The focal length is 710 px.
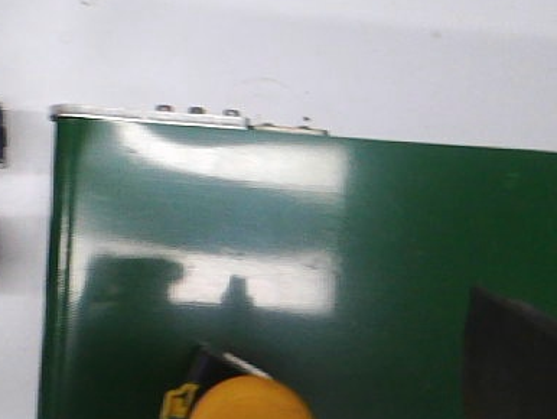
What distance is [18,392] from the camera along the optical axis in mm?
328

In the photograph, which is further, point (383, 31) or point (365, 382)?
point (383, 31)

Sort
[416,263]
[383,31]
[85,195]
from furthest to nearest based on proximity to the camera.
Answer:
[383,31] > [416,263] > [85,195]

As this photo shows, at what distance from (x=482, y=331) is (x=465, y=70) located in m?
0.28

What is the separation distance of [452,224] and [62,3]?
21.3cm

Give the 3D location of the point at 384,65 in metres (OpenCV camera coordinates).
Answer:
(0.054, -0.074, 0.372)

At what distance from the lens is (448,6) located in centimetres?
38.0

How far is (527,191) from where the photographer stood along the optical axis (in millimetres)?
302

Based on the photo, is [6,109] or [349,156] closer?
[349,156]

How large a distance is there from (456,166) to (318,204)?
0.06 meters

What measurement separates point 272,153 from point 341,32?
11.3 cm

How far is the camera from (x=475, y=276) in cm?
29.7

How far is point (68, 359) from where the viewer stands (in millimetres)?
267

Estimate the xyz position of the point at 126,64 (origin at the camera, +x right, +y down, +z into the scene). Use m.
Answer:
(-0.076, -0.073, 0.349)

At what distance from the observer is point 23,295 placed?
1.084ft

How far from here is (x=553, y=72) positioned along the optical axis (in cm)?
38.8

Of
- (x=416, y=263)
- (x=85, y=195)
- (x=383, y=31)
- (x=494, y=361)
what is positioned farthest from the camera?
(x=383, y=31)

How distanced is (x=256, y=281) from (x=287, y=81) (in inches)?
4.86

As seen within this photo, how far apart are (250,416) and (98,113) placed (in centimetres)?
13.3

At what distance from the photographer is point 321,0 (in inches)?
14.51

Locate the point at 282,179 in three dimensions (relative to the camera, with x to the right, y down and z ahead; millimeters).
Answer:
(1, -12, 287)

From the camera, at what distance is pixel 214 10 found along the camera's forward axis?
0.36 metres

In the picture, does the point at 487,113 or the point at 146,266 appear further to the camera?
the point at 487,113
